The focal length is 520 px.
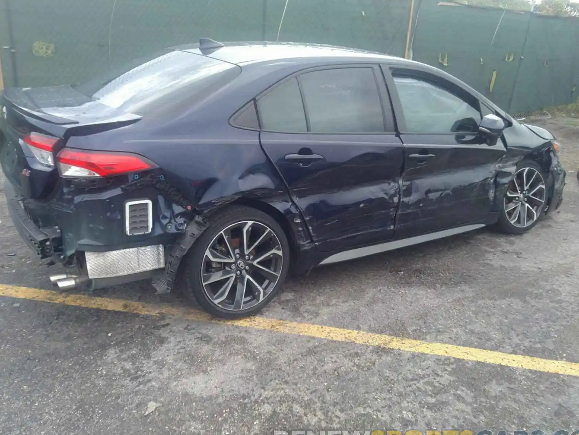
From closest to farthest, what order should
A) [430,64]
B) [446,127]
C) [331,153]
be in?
[331,153], [446,127], [430,64]

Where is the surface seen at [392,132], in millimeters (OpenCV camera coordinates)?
(747, -616, 3754)

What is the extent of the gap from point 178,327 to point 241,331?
40cm

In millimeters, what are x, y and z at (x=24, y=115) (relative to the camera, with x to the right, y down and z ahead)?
(-1554, -594, 2993)

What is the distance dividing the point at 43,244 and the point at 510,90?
10.5m

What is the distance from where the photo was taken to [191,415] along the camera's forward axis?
256 cm

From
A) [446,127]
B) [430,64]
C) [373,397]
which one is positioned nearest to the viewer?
[373,397]

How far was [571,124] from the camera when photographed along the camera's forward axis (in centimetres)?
1111

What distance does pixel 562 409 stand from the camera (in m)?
2.76

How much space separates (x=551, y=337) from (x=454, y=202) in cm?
127

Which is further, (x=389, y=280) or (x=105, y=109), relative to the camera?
(x=389, y=280)

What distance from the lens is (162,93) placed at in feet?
10.5

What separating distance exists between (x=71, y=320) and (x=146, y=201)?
1049mm

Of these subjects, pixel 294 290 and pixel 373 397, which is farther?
pixel 294 290

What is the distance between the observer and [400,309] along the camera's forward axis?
11.9ft

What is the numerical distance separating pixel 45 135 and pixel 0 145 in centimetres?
95

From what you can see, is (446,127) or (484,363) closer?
(484,363)

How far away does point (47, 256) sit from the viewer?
294cm

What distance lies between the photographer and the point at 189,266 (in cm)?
310

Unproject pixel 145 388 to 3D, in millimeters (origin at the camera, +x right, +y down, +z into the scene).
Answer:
(-758, 901, 2727)

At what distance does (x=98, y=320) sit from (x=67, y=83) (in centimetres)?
462

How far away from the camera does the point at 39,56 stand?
658 cm

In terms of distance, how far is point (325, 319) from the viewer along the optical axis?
3459 millimetres
